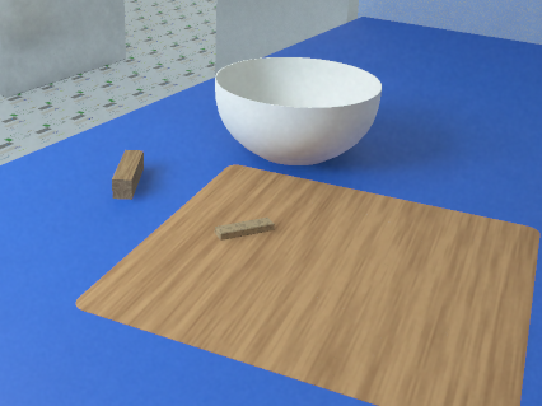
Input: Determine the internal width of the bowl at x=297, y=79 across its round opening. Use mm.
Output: 190
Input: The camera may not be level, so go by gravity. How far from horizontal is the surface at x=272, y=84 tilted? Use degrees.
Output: 74
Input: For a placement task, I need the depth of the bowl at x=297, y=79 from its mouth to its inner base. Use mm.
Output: 86
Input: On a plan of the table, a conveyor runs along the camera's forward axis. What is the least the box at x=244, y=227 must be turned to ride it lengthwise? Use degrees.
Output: 62
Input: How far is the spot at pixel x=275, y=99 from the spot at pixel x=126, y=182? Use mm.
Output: 275
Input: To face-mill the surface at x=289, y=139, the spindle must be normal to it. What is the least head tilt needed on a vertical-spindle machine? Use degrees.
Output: 71
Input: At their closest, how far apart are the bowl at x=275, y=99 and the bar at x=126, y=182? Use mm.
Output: 98
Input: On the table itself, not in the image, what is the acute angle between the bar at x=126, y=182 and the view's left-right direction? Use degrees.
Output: 90
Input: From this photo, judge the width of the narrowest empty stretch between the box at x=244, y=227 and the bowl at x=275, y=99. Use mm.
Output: 107
